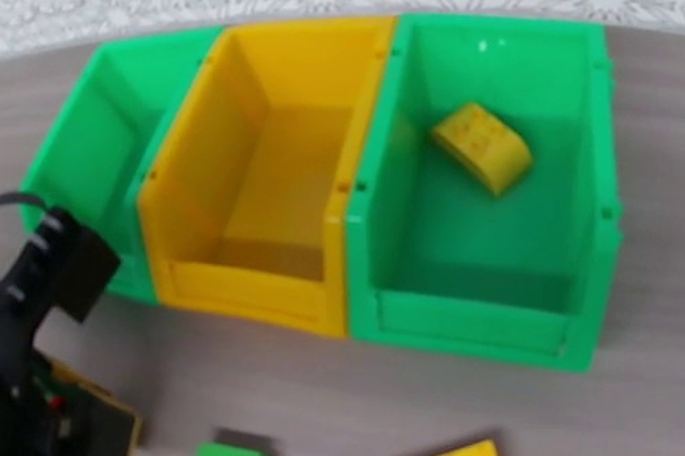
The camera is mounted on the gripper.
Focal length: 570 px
The yellow brick near x=482, y=146 sits 0.323 m from the camera.
Based on the photo, the length of the yellow brick near x=482, y=146 is estimated at 0.058 m.
